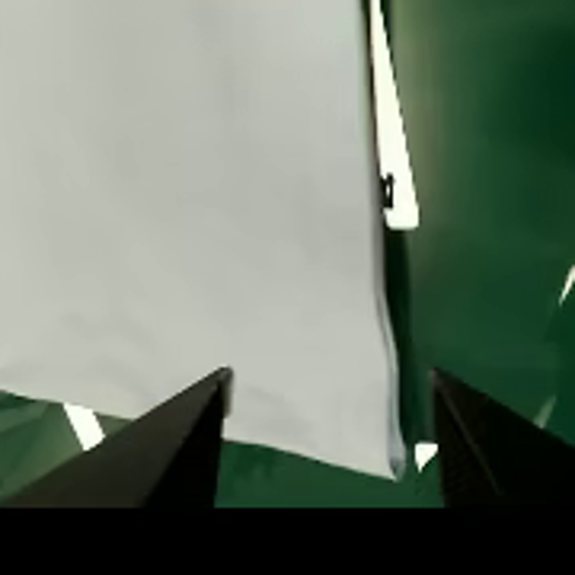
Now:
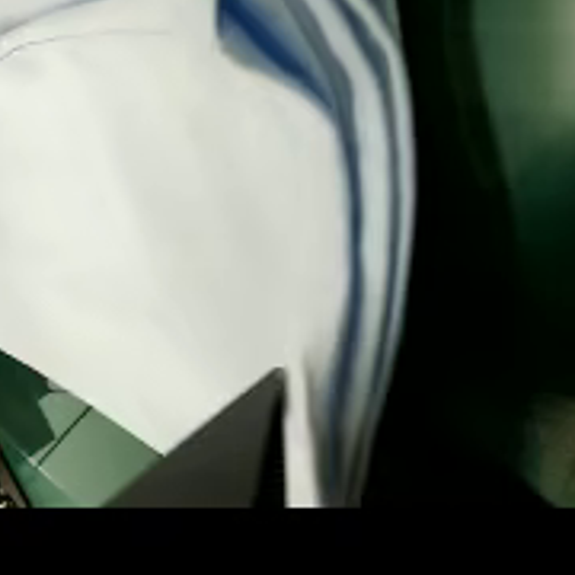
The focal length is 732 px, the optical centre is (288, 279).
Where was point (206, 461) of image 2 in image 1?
on the gripper
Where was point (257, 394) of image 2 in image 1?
on the gripper
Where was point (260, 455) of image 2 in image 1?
on the gripper
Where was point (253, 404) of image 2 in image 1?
on the gripper
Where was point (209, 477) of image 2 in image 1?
on the gripper
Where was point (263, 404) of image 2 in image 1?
on the gripper
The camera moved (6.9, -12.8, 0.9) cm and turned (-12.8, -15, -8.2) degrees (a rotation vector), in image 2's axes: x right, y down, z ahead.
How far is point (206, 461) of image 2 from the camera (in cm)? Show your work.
In image 1: it moves with the camera, so can't triangulate
Estimated depth: about 11.7 cm
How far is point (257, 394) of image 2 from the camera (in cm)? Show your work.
In image 1: it moves with the camera, so can't triangulate
Estimated depth: about 14.8 cm
